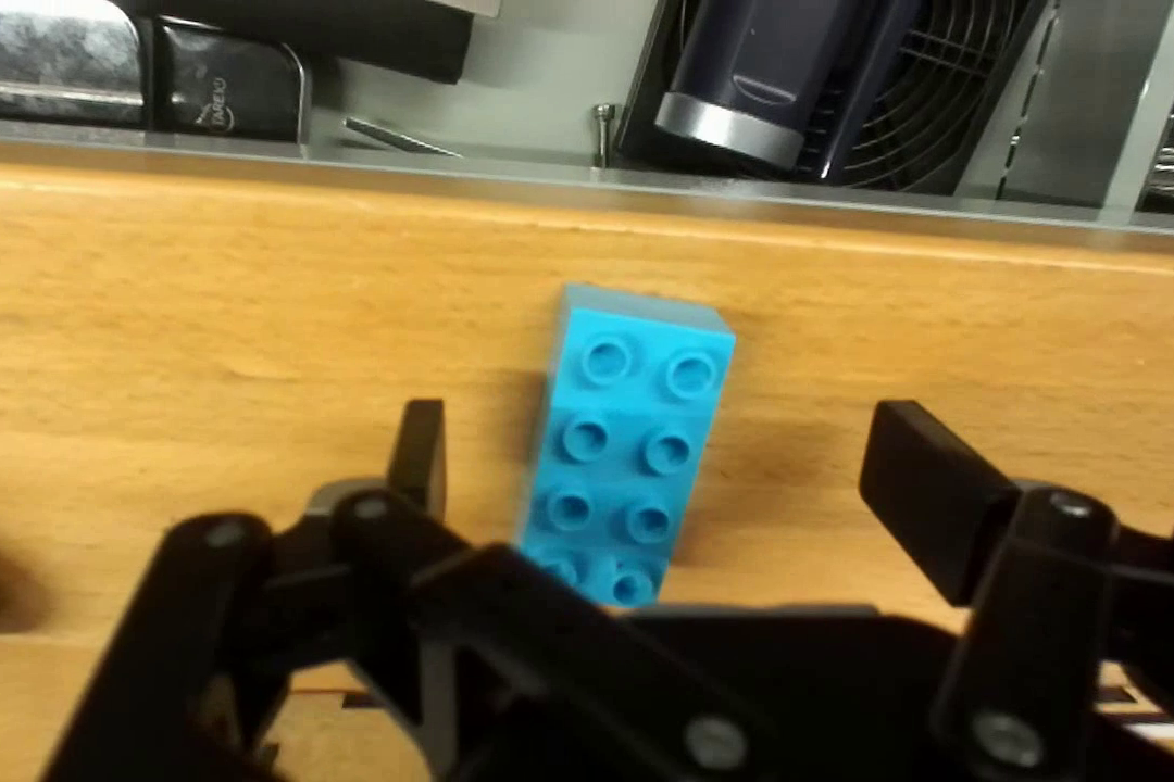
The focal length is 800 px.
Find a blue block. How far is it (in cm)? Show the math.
Position in the image: (626, 456)
Edge pixels: (539, 433), (699, 463)
Span in pixels = sqrt((699 - 539)**2 + (463 - 433)**2) = 163 px
Actual span ~ 3.2 cm
Distance from the camera = focal length * actual span / span in pixels = 800 * 3.2 / 163 = 15.7 cm
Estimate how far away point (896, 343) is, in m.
0.169
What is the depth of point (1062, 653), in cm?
7.9
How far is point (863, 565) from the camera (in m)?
0.194
